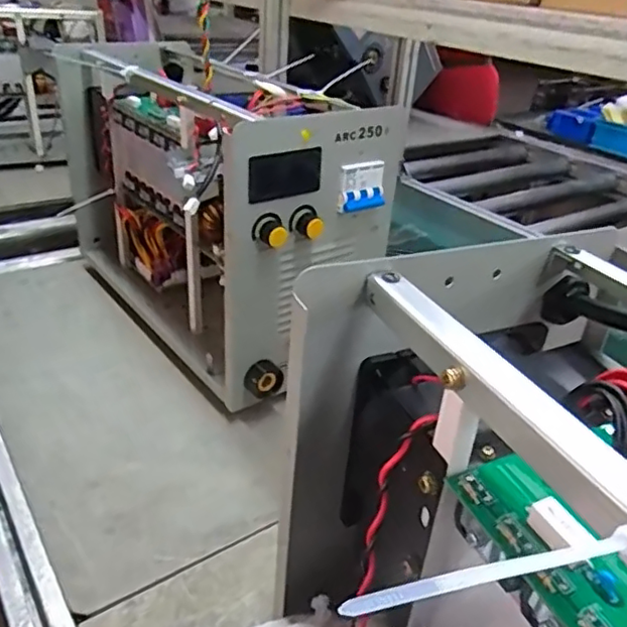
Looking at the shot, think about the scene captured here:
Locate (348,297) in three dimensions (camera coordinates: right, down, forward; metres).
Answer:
(0.016, -0.007, 0.278)

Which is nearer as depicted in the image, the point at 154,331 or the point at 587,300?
the point at 587,300

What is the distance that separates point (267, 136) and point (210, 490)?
326 millimetres

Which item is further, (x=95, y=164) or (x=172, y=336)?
(x=95, y=164)

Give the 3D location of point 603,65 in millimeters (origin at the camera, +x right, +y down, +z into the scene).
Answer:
(330, -283, 690)

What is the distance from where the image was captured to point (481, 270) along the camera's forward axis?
1.005 ft

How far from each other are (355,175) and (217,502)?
0.335 metres

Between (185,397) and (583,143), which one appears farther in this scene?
(583,143)

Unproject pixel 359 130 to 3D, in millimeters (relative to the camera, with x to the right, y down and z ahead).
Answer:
(44, -175, 579)

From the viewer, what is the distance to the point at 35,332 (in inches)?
29.75

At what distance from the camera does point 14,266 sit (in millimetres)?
972

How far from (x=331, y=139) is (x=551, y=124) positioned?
1654mm

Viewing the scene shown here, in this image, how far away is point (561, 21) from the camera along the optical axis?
28.04 inches

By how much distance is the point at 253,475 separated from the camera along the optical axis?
1.919 ft

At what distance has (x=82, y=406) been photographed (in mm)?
656

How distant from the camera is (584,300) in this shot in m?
0.332

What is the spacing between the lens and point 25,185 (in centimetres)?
136.7

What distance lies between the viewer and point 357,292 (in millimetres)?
278

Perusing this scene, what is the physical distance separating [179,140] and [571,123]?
1622 millimetres

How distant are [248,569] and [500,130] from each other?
1.928 meters

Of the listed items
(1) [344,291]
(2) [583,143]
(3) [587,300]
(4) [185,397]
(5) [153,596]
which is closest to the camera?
(1) [344,291]

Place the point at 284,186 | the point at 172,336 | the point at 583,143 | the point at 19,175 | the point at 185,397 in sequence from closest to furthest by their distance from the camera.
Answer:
1. the point at 284,186
2. the point at 185,397
3. the point at 172,336
4. the point at 19,175
5. the point at 583,143

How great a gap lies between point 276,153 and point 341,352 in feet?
0.937
